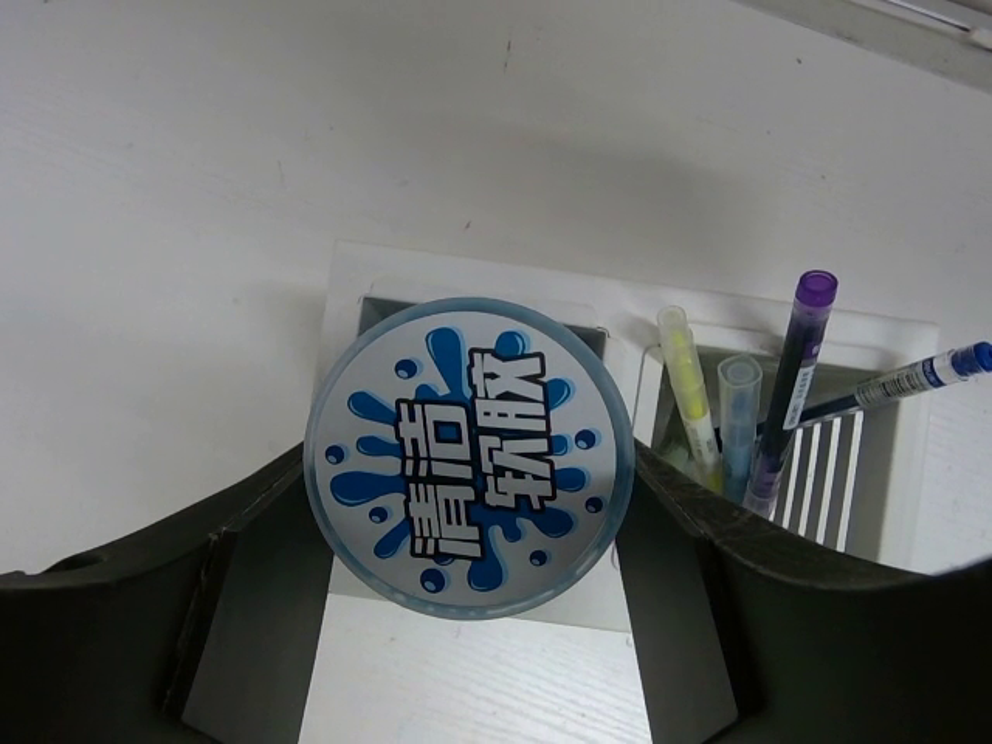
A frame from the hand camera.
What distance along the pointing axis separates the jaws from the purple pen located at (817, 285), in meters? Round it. About 0.04 m.
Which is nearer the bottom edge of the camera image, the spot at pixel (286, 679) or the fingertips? The spot at pixel (286, 679).
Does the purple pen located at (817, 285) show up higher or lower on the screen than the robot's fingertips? Higher.
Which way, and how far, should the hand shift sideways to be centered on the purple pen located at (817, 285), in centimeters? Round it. 9 cm to the right.
